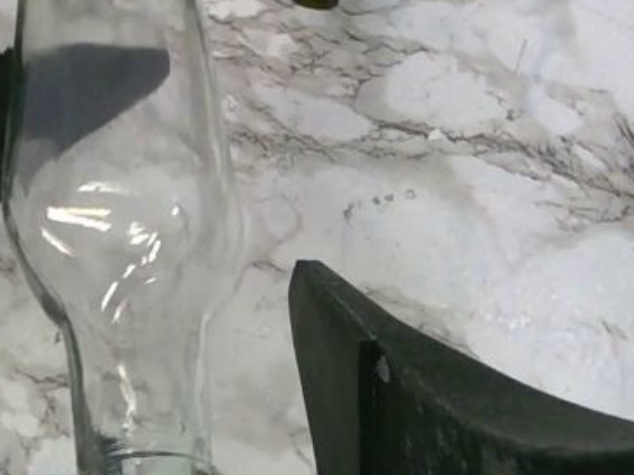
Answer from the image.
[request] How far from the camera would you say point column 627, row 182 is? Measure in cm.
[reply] 44.1 cm
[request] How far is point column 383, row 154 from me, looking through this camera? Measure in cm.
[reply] 45.5 cm
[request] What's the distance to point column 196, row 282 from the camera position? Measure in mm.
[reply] 177 mm
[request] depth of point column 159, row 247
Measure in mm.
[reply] 175 mm
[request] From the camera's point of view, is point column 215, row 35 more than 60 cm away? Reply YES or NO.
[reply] NO
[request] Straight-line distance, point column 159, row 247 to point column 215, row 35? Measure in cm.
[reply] 32.7 cm
